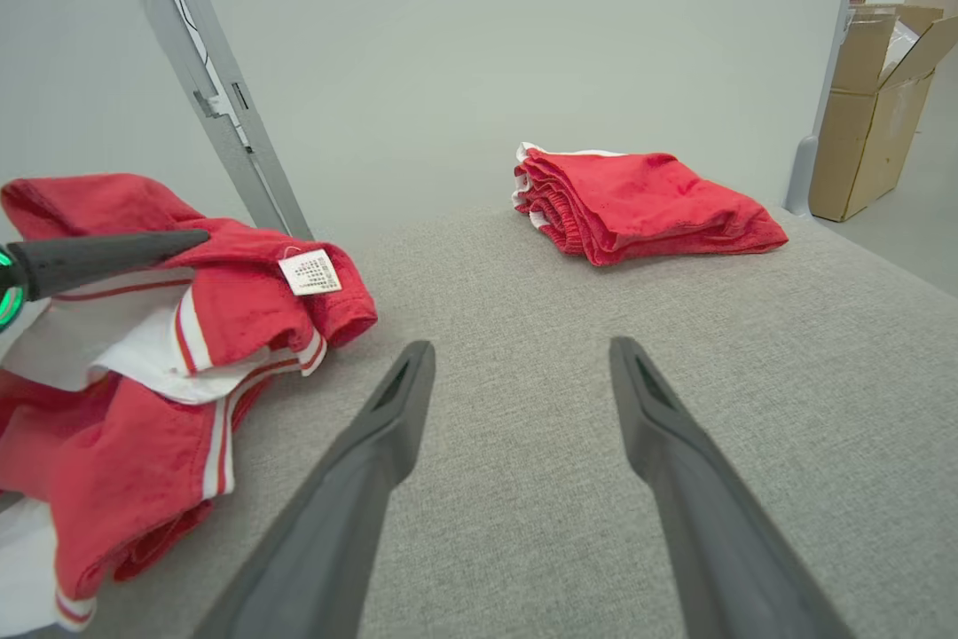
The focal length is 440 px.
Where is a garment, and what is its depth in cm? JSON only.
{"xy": [622, 207], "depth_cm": 30.7}
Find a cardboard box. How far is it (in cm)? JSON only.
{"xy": [874, 109], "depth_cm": 86.3}
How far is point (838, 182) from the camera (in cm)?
98.9
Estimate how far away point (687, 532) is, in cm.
6.6
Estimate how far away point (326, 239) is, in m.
0.742
